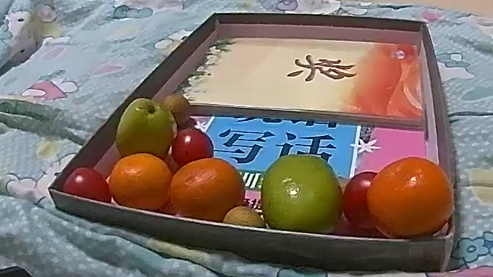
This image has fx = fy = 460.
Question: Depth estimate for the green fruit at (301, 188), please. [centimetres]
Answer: 22.3

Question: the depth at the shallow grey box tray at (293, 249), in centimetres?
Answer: 21.4

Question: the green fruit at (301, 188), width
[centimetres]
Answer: 4.1

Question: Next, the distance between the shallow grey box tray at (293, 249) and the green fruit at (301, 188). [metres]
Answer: 0.030

